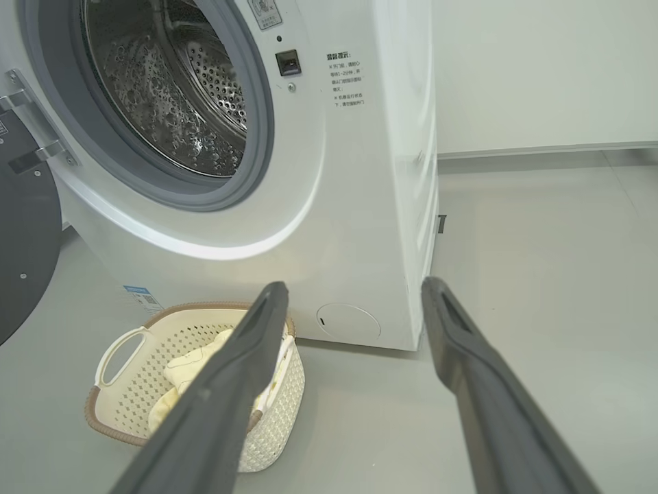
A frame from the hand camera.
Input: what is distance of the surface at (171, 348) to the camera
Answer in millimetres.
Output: About 596 mm from the camera.
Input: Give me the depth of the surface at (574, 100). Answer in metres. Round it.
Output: Close to 0.75 m.
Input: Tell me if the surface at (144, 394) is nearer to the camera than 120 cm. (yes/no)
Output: Yes.
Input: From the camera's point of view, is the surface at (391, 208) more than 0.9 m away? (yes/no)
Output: No.
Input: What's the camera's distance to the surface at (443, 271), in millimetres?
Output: Roughly 686 mm from the viewpoint.
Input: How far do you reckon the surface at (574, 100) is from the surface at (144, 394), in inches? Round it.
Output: Best guess: 42 in.
